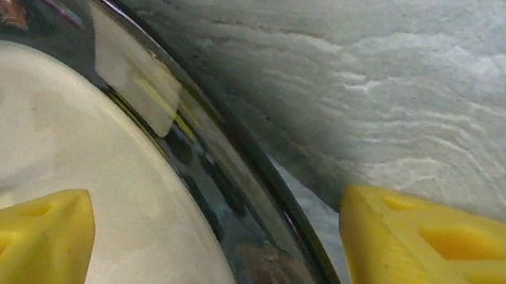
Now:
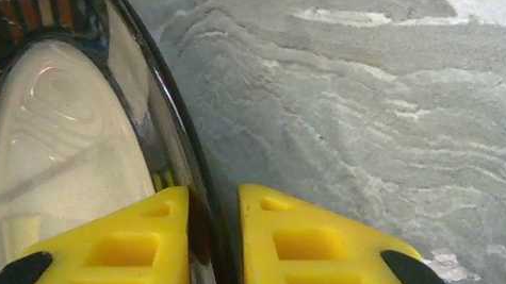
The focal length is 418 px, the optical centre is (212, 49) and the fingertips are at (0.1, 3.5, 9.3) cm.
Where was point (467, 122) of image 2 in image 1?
[420, 91]
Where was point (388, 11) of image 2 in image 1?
out of view
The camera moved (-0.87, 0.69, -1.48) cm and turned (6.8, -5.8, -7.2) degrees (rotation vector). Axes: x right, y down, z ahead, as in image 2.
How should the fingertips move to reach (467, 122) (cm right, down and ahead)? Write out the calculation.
Same point in image 1: (420, 91)
Lens distortion: small
With the camera's turn undone = (420, 91) rotated by (-6.8, 5.8, 7.2) degrees = (471, 177)
Disparity in y = 177 - 122 = 55 px
Pixels from centre = 177 - 49 = 128 px
Depth = (focal length * move down - pixels from centre * move ahead) / disparity = (418 * 0.69 - 128 * (-1.48)) / 55 = (288.42 - (-189.44)) / 55 = 477.86 / 55 = 8.7 cm
Right of the camera = (x - centre x) * depth / focal length = (467 - 212) * 8.7 / 418 = 5.3 cm
Down from the camera = (y - centre y) * depth / focal length = (122 - 49) * 8.7 / 418 = 1.5 cm
Offset = (right, down, depth) - fingertips = (5.3, 1.5, 8.7) - (0.1, 3.5, 9.3) = (5.2, -2.0, -0.6) cm
Between the fingers? no
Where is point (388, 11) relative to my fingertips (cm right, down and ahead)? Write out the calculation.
Same point in image 1: out of view, so can't triangulate
Estimated depth ≈ 9.7 cm
Right of the camera = (x - centre x) * depth / focal length = (388 - 212) * 9.7 / 418 = 4.1 cm
Down from the camera = (y - centre y) * depth / focal length = (11 - 49) * 9.7 / 418 = -0.9 cm
Offset = (right, down, depth) - fingertips = (4.1, -0.9, 9.7) - (0.1, 3.5, 9.3) = (4.0, -4.4, 0.4) cm
Between the fingers? no
